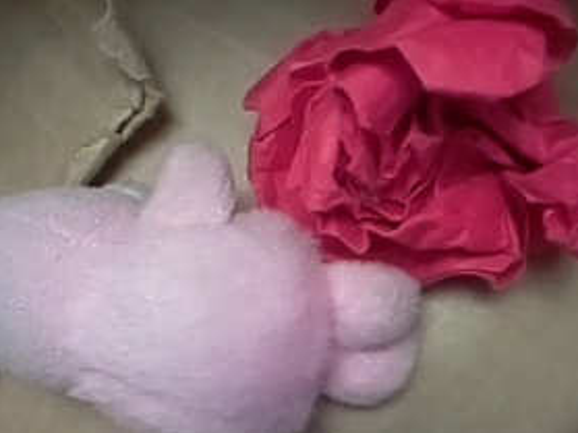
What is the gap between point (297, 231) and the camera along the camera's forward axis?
108mm

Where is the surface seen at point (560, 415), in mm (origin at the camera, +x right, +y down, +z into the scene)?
(53, 38, 126)

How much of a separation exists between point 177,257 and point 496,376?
67 millimetres

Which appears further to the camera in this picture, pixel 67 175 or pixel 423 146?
pixel 67 175

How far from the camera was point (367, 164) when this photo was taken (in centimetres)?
10.3

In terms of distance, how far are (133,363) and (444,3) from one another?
0.218 feet

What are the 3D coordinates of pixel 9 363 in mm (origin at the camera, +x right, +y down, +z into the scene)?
(-45, 23, 109)

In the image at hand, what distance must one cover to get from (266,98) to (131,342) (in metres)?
0.05

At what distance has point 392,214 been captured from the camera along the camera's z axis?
0.364ft

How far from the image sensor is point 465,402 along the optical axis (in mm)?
128

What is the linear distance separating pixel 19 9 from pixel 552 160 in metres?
0.11

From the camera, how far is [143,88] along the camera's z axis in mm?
131

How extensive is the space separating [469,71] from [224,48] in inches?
2.61

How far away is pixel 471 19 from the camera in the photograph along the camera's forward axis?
92 millimetres

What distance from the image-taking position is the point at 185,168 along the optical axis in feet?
0.36

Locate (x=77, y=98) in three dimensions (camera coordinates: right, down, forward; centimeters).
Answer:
(-4.2, -2.3, 14.1)

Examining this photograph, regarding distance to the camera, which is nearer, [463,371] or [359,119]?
[359,119]

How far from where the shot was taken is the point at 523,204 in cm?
11.5

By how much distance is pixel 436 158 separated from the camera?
0.11m
